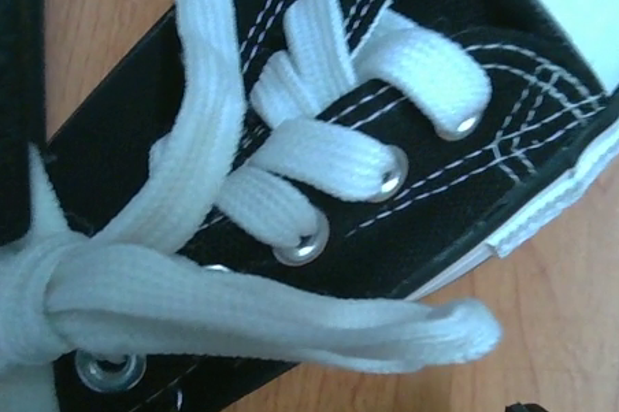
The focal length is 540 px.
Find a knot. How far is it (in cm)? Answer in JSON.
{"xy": [28, 337], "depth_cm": 7.4}
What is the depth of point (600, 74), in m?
0.08
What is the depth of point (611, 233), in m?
0.12
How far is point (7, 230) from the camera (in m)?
0.07
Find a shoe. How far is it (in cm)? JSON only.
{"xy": [371, 97], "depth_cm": 8.4}
